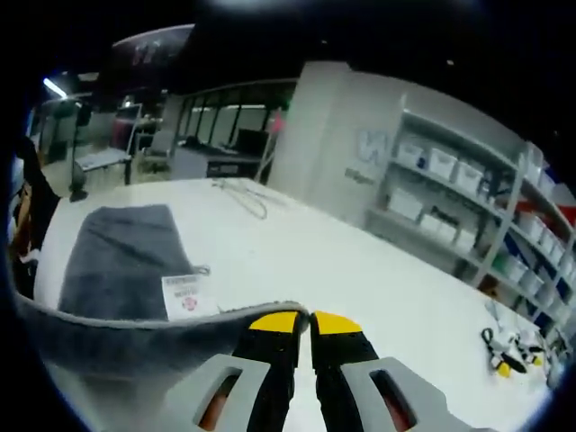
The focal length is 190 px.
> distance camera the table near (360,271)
Approximately 54.3 cm.
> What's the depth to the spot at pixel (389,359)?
Approximately 5.2 cm.
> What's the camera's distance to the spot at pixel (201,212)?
Approximately 59.2 cm.
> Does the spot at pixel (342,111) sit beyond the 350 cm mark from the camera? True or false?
False.
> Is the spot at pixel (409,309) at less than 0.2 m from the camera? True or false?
False.
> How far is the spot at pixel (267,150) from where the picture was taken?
Approximately 278.7 cm.
